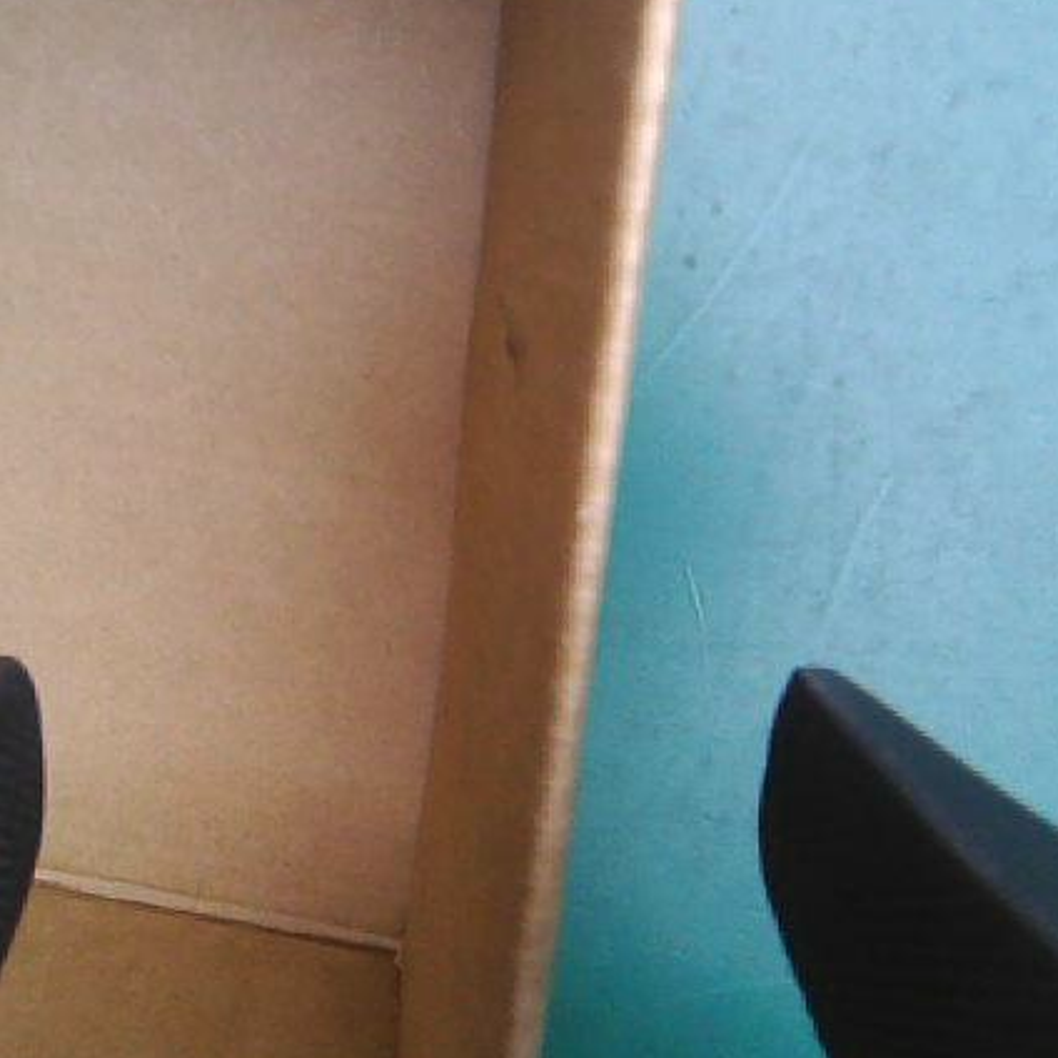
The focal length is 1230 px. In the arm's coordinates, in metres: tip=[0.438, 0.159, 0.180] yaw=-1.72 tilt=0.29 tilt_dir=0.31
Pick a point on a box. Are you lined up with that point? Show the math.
Box: pixel (121, 278)
Going straight down, the gripper lands at: (460, 583)
Offset right in the image ~ -0.062 m
Offset up in the image ~ 0.047 m
Image right, in the arm's axes = (cos(yaw), sin(yaw)) = (cos(-1.72), sin(-1.72)) = (-0.149, -0.989)
Image up, in the arm's axes = (-sin(yaw), cos(yaw)) = (0.989, -0.149)
Move = offset right * image right + offset up * image up = -0.062 * (-0.149, -0.989) + 0.047 * (0.989, -0.149) = (0.056, 0.054) m
New position = tip + move = (0.438, 0.159) + (0.056, 0.054) = (0.494, 0.213) m
Distance to move = sqrt(0.056**2 + 0.054**2) = 0.078 m
Lined up (within 0.02 m)? 0.078 >= 0.02, so no
